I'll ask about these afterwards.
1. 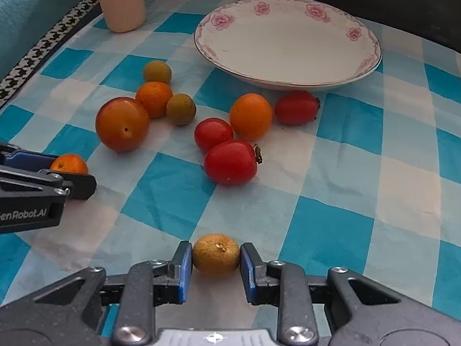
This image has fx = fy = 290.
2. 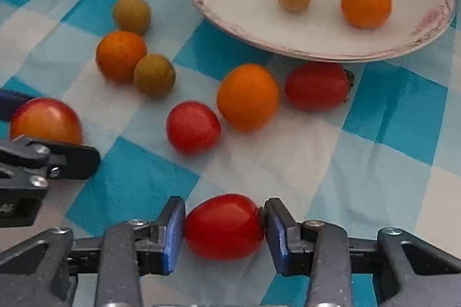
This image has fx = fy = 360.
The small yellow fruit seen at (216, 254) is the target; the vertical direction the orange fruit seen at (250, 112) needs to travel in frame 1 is down.
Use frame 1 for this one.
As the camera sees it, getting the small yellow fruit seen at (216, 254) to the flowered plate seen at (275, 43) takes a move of 3 in to the right, 7 in up and 6 in forward.
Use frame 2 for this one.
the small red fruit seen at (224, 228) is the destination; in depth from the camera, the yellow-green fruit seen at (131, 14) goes closer
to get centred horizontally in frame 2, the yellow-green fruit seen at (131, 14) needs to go right.
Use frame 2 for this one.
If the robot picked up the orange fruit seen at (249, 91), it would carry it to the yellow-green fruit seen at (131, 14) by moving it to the left in the frame.
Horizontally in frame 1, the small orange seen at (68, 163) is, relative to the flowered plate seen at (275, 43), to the left.
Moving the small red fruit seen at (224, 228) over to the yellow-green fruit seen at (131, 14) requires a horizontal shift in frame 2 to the left.
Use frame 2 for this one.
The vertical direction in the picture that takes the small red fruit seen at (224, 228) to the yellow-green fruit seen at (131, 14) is up.
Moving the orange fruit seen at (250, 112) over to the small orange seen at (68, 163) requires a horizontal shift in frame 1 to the left.
